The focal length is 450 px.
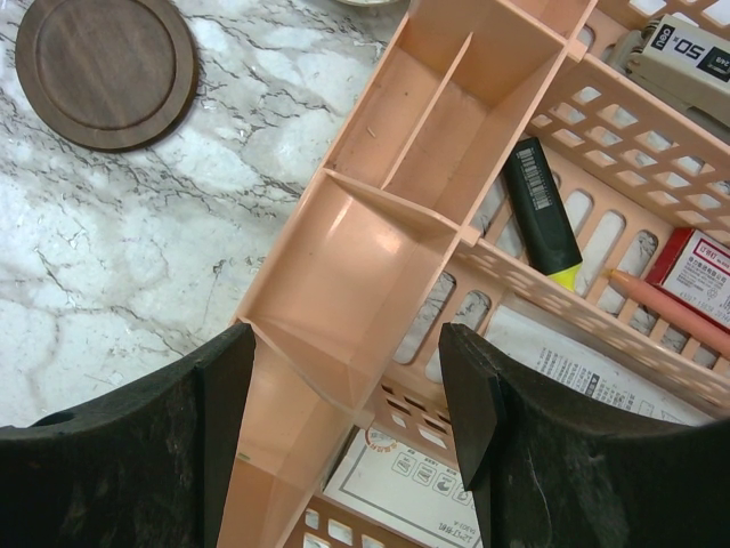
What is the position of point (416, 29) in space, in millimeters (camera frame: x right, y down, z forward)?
(24, -119, 215)

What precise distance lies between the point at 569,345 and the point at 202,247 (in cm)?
21.1

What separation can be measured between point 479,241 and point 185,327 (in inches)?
6.67

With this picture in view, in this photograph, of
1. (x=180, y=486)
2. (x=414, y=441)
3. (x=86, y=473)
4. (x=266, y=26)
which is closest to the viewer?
(x=86, y=473)

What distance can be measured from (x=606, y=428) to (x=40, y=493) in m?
0.072

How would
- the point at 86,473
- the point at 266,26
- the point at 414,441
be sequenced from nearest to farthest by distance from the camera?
the point at 86,473 < the point at 414,441 < the point at 266,26

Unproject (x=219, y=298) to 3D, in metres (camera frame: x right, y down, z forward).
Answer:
(-0.082, 0.012, 0.250)

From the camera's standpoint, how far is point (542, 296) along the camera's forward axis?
0.215 m

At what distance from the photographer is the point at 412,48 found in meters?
0.233

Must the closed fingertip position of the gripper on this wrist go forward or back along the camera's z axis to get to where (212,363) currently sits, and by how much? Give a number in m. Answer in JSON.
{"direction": "back", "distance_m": 0.042}

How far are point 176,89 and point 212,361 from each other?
0.183 meters

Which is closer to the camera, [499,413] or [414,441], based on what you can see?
[499,413]

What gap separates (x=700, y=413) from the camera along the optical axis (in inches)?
9.97

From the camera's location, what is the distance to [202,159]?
244mm

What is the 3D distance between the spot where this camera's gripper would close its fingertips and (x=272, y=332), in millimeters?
72

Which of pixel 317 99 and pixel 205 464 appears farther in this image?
pixel 317 99

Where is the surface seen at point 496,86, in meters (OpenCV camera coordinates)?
(0.065, -0.094, 0.222)

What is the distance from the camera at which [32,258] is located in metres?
0.240

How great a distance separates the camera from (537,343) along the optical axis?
0.251m

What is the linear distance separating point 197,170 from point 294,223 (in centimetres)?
7.5

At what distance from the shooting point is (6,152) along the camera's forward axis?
23.5 cm

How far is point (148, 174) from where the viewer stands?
24.2 cm

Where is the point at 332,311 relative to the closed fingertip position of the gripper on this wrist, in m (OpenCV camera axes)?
(-0.011, 0.000, 0.082)

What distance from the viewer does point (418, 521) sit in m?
0.227

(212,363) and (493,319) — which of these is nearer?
(212,363)

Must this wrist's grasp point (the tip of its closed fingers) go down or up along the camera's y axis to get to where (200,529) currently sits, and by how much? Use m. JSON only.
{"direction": "down", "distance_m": 0.038}

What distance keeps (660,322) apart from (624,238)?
56 mm
